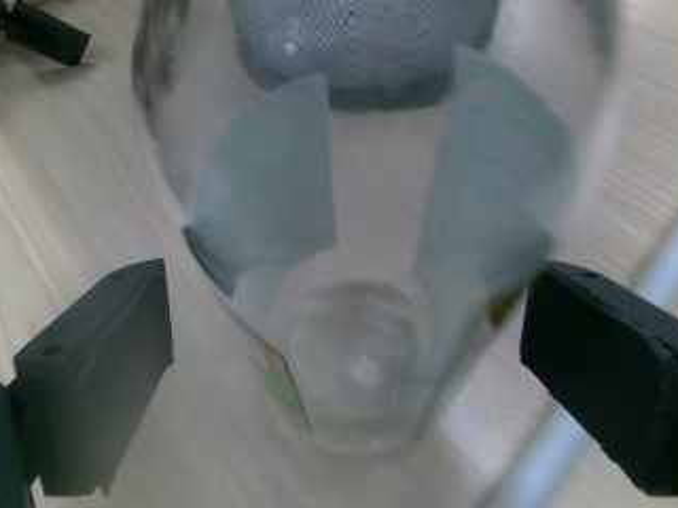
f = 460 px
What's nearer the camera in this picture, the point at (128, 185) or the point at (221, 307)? the point at (221, 307)
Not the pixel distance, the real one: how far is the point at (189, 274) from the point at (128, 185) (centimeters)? 6.5 cm
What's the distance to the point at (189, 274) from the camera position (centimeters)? 19.0 cm
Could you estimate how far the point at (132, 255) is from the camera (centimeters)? 19.5 cm
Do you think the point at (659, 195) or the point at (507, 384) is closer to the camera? the point at (507, 384)
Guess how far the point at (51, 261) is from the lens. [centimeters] 19.5 cm
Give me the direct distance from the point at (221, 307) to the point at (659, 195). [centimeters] 18.8 cm
